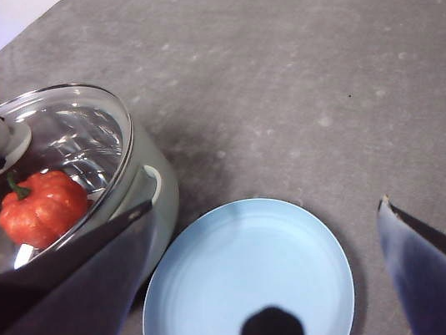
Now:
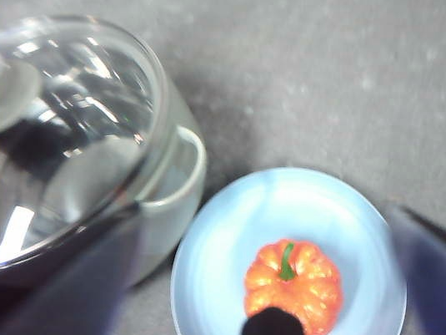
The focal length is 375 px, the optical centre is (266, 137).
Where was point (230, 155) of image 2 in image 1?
[203, 194]
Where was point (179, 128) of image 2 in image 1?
[144, 166]
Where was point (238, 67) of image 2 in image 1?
[213, 118]
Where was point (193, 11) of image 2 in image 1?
[176, 76]
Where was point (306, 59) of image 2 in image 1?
[272, 106]
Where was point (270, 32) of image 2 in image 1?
[241, 86]
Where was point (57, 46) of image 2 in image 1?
[46, 110]
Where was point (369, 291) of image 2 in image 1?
[326, 306]
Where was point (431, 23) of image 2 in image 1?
[380, 66]
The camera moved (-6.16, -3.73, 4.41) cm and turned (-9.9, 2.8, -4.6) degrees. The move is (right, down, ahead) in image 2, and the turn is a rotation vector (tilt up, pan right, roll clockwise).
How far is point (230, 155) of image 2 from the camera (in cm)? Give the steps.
Same point in image 1: (203, 194)
Lens distortion: small
Corrected for the turn = (203, 194) rotated by (9.9, -2.8, 4.6) degrees = (183, 123)
Disparity in x = 183 - 230 = -47 px
Pixels from centre = 183 - 266 = -83 px
Depth = (focal length · move right - pixels from centre · move ahead) / disparity = (375 · (-6.16) - (-83) · 4.41) / (-47) = (-2310 - (-366.03)) / (-47) = -1943.97 / (-47) = 41.4 cm
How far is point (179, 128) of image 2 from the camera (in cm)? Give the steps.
Same point in image 1: (144, 166)
Lens distortion: small
Corrected for the turn = (144, 166) rotated by (9.9, -2.8, 4.6) degrees = (123, 90)
Disparity in x = 123 - 179 = -56 px
Pixels from centre = 123 - 266 = -143 px
Depth = (focal length · move right - pixels from centre · move ahead) / disparity = (375 · (-6.16) - (-143) · 4.41) / (-56) = (-2310 - (-630.63)) / (-56) = -1679.37 / (-56) = 30.0 cm
